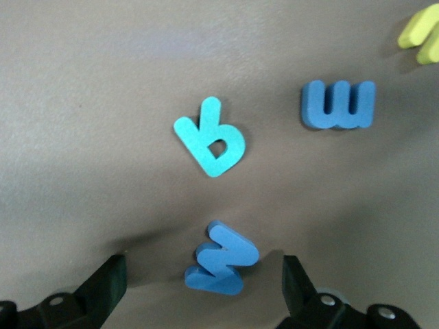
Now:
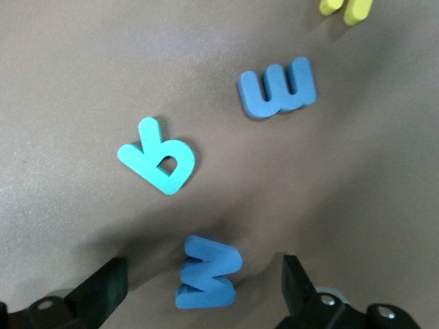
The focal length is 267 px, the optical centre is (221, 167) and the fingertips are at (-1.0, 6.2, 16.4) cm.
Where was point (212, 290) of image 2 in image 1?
[223, 277]
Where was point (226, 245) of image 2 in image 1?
[246, 237]
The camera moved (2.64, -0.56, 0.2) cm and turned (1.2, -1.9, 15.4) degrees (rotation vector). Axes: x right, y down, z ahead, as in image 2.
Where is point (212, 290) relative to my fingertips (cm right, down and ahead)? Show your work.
In image 1: (223, 277)
Lens distortion: small
Corrected for the turn = (223, 277) rotated by (-1.2, 1.9, -15.4) degrees = (262, 278)
Shift in x = 262 - 212 = 50 px
Pixels from centre = 262 - 221 = 41 px
Depth = (focal length * move right - pixels from centre * move ahead) / shift = (267 * 2.64 - 41 * 0.2) / 50 = (704.88 - 8.2) / 50 = 696.68 / 50 = 13.9 cm
Right of the camera = (x - centre x) * depth / focal length = (212 - 221) * 13.9 / 267 = -0.5 cm
Down from the camera = (y - centre y) * depth / focal length = (290 - 167) * 13.9 / 267 = 6.4 cm
From the fingertips = (right, down, depth) - fingertips = (-0.5, 6.4, 13.9) - (-1.0, 6.2, 16.4) = (0.5, 0.2, -2.5) cm
Would closing now pinch that exact spot? maybe
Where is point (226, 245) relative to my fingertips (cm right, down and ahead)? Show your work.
In image 1: (246, 237)
Lens distortion: small
Corrected for the turn = (246, 237) rotated by (-1.2, 1.9, -15.4) degrees = (274, 233)
Shift in x = 274 - 226 = 48 px
Pixels from centre = 274 - 221 = 53 px
Depth = (focal length * move right - pixels from centre * move ahead) / shift = (267 * 2.64 - 53 * 0.2) / 48 = (704.88 - 10.6) / 48 = 694.28 / 48 = 14.5 cm
Right of the camera = (x - centre x) * depth / focal length = (226 - 221) * 14.5 / 267 = 0.3 cm
Down from the camera = (y - centre y) * depth / focal length = (245 - 167) * 14.5 / 267 = 4.2 cm
From the fingertips = (right, down, depth) - fingertips = (0.3, 4.2, 14.5) - (-1.0, 6.2, 16.4) = (1.3, -2.0, -1.9) cm
Would closing now pinch that exact spot? no
